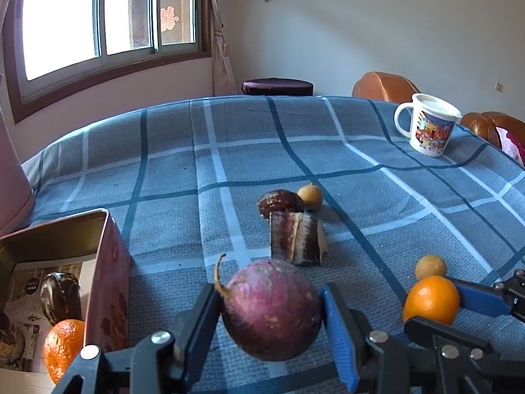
Comparing the mug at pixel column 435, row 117 with the purple fruit at pixel column 271, row 306, the longer one in reality is the mug.
Vertical direction in the photo, the purple fruit at pixel column 271, row 306 to the mug: up.
Horizontal move in the image needed to bring the mug to the purple fruit at pixel column 271, row 306: left.
